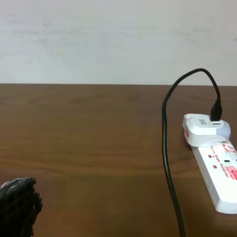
Input: Which direction and how far sideways to align the fingertips with the socket seen at <222, 167>? (Unit: cm) No need to be exact.
Output: 12 cm right.
Input: How much more must the gripper move forward for its fingers to be level with the socket seen at <222, 167>? (Unit: cm) No need to be exact.
Output: The socket seen at <222, 167> is 18 cm ahead.
